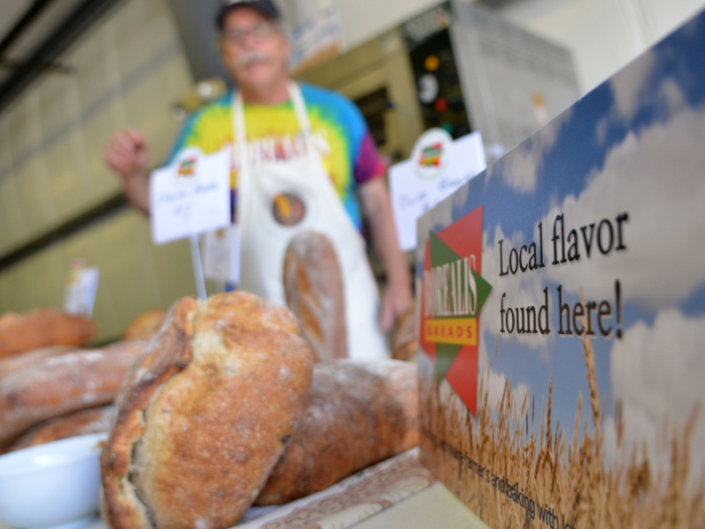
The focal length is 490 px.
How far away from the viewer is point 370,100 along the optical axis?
230 centimetres

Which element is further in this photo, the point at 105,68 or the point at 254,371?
the point at 105,68

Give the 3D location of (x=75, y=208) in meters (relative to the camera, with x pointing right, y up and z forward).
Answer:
(-3.12, 0.63, 5.52)

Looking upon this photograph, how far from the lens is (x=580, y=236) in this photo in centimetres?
34

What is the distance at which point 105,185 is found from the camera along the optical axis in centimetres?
503

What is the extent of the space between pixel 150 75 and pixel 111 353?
3873 millimetres

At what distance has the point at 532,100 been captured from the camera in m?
2.06

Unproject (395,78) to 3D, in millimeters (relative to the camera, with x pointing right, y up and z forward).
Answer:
(184, 801, 2092)

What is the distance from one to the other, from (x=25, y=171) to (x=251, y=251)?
19.6ft

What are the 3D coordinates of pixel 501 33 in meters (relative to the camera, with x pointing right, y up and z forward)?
(0.63, 0.97, 2.04)

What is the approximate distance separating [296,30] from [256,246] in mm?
1995

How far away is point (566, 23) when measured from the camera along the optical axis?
233 cm

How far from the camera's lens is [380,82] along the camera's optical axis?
85.7 inches

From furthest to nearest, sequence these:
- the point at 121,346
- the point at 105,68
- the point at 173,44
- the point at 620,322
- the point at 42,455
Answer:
the point at 105,68 > the point at 173,44 > the point at 121,346 > the point at 42,455 > the point at 620,322

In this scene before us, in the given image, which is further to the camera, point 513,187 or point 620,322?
point 513,187

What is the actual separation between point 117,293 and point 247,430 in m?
4.84

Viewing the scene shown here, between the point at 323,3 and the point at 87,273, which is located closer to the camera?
the point at 87,273

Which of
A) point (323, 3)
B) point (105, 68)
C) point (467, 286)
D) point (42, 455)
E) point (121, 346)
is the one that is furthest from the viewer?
point (105, 68)

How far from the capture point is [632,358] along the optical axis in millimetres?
299

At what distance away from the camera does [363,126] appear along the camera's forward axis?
2.03 metres

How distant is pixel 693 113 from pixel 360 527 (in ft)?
1.68

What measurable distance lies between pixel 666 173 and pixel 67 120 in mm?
6367

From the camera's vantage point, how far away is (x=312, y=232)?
1.18m
